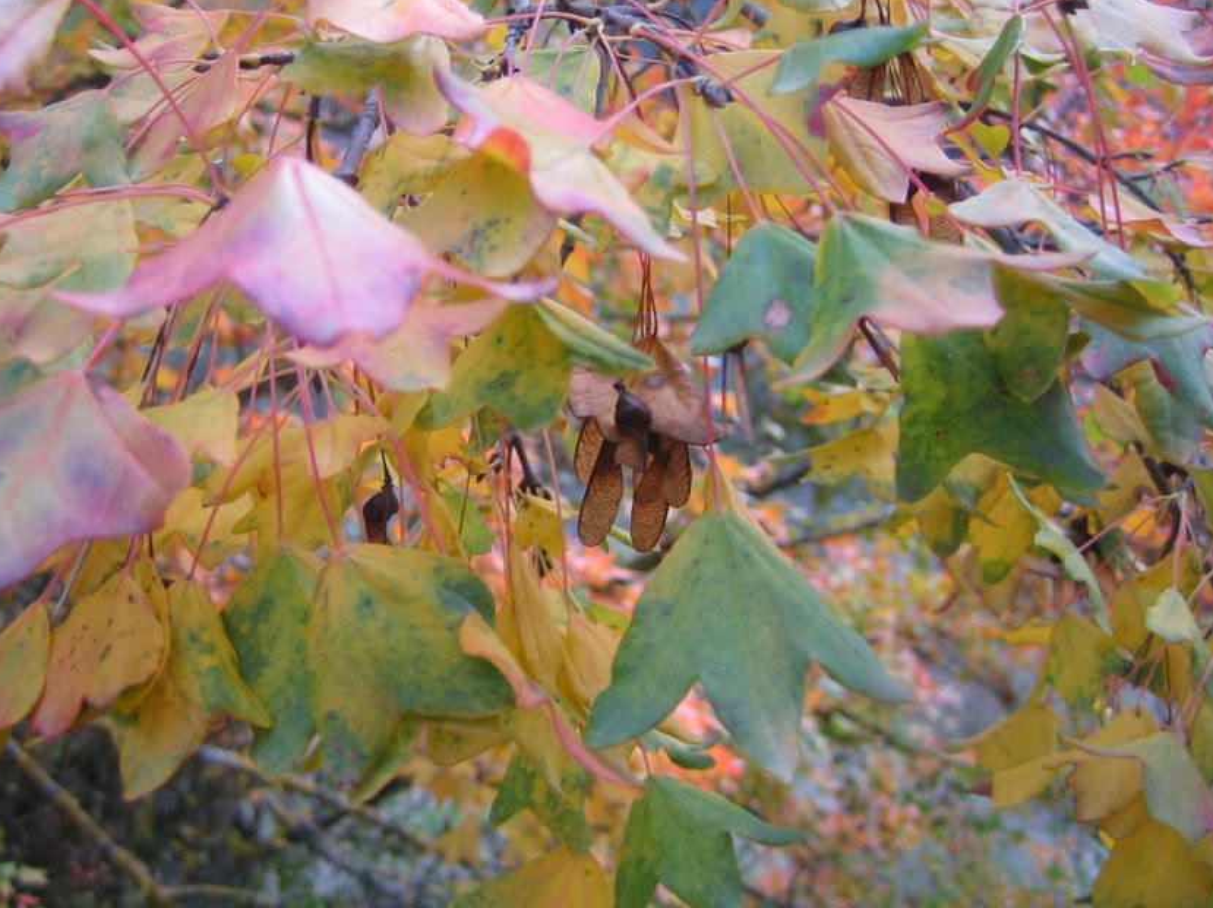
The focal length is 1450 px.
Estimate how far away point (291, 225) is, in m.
0.19
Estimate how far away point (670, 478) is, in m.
0.27
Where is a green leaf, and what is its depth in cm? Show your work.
Position in the image: (730, 645)
Opposite edges: (616, 651), (859, 639)
Span in pixels = √((859 − 616)² + (651 − 639)²) = 243 px
Actual span ≈ 4.1 cm
Depth = focal length × actual span / span in pixels = 1450 × 4.1 / 243 = 24.5 cm
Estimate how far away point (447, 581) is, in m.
0.26
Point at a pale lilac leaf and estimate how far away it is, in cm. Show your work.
Position in the image: (299, 260)
Opposite edges: (60, 296), (546, 287)
Span in pixels = √((546 − 60)² + (296 − 287)²) = 486 px
Actual span ≈ 6.3 cm
Depth = focal length × actual span / span in pixels = 1450 × 6.3 / 486 = 18.8 cm
